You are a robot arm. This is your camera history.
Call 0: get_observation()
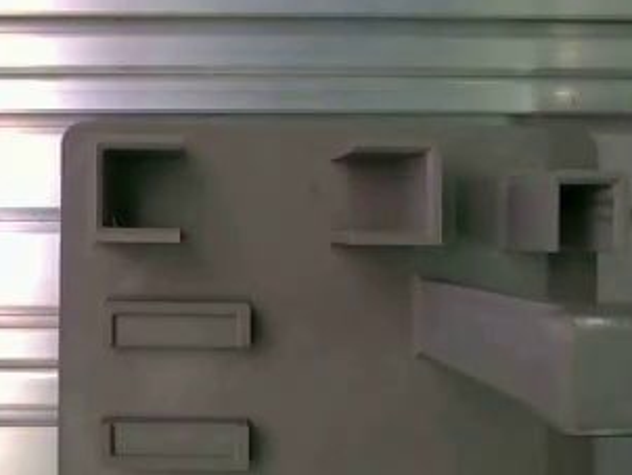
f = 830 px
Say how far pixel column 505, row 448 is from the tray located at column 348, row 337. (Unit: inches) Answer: 3.1 inches.
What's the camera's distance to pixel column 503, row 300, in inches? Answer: 10.1 inches.
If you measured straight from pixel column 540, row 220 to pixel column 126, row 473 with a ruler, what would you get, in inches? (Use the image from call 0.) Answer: 7.3 inches.
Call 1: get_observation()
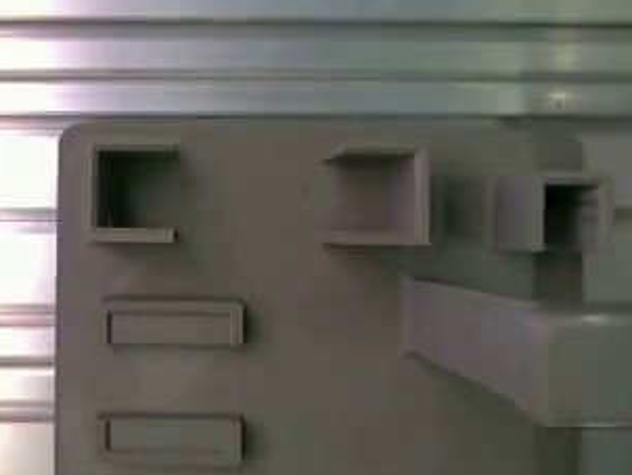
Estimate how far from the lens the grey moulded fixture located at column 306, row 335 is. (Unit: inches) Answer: 13.6 inches.
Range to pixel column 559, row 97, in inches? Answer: 14.6 inches.
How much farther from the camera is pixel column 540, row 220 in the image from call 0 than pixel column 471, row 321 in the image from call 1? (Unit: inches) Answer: 1.7 inches.
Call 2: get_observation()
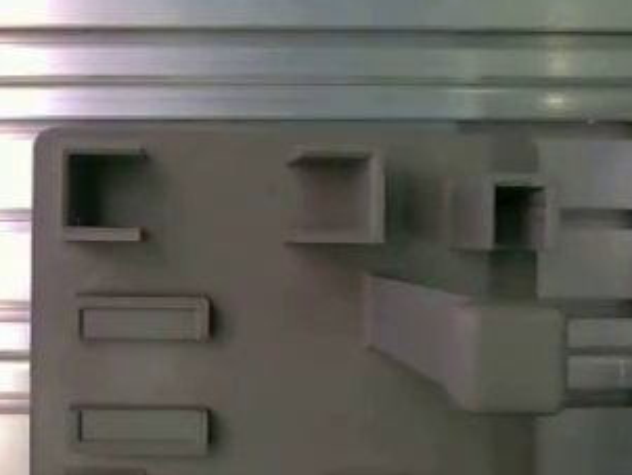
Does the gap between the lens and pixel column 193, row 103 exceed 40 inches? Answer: No.
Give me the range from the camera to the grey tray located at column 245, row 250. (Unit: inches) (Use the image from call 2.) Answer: 14.0 inches.
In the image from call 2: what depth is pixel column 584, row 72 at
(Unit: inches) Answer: 15.3 inches.
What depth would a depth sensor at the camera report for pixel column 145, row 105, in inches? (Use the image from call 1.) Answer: 13.3 inches.
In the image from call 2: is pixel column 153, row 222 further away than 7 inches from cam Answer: Yes.
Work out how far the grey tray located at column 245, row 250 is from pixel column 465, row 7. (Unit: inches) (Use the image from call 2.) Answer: 5.7 inches.
